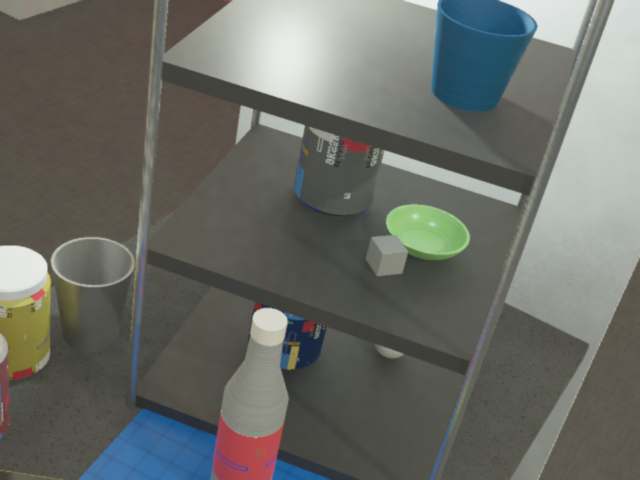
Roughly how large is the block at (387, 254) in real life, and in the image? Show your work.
Actual size: about 4.2 cm
Edge pixels: (366, 257), (407, 253)
Apparent size = sqrt((407 - 366)^2 + (257 - 253)^2) = 41 px
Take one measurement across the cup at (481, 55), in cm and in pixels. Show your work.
Actual size: about 7.2 cm
Edge pixels: (434, 52), (521, 58)
Apparent size = sqrt((521 - 434)^2 + (58 - 52)^2) = 87 px
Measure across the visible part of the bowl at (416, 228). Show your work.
Actual size: about 8.6 cm
Edge pixels: (386, 219), (466, 245)
Apparent size = sqrt((466 - 386)^2 + (245 - 219)^2) = 84 px
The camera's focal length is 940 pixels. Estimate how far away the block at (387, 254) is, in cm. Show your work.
Depth = focal length * actual size / apparent size = 940 * 4.2 / 41 = 96.3 cm
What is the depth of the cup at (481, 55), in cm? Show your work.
Depth = focal length * actual size / apparent size = 940 * 7.2 / 87 = 77.8 cm
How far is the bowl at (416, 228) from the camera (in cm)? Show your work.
Depth = focal length * actual size / apparent size = 940 * 8.6 / 84 = 96.2 cm
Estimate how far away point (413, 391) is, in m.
1.086
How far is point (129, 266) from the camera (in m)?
1.059
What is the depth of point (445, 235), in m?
0.990
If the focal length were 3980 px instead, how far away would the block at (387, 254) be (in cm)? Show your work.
Depth = focal length * actual size / apparent size = 3980 * 4.2 / 41 = 407.7 cm
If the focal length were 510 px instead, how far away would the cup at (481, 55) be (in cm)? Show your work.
Depth = focal length * actual size / apparent size = 510 * 7.2 / 87 = 42.2 cm
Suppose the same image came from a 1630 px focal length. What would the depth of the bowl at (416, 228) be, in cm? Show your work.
Depth = focal length * actual size / apparent size = 1630 * 8.6 / 84 = 166.9 cm
